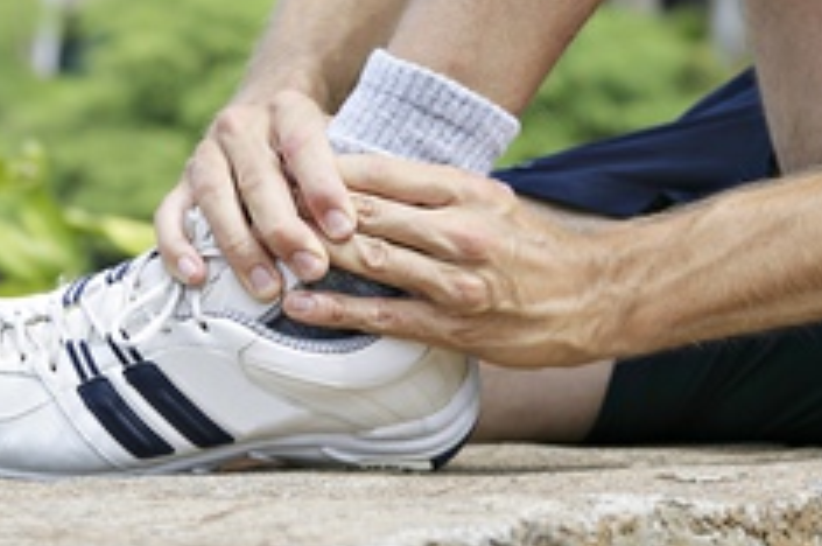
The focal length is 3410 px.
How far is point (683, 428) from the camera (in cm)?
178.6
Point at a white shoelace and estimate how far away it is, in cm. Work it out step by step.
Pixel: (99, 309)
Edge pixels: (1, 337), (201, 292)
Span in pixels = √((201 − 1)² + (337 − 292)²) = 205 px
Real span ≈ 9.7 cm
Depth = focal length × real span / span in pixels = 3410 × 9.7 / 205 = 161.4 cm
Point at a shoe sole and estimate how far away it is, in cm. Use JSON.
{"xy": [288, 449], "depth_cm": 161.2}
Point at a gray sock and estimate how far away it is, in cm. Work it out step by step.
Pixel: (407, 134)
Edge pixels: (299, 334), (445, 78)
Span in pixels = √((445 − 299)² + (334 − 78)²) = 295 px
Real span ≈ 13.6 cm
Depth = focal length × real span / span in pixels = 3410 × 13.6 / 295 = 157.2 cm
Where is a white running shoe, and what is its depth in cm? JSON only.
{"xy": [155, 383], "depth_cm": 159.1}
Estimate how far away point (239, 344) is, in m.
1.579
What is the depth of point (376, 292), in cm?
158.0
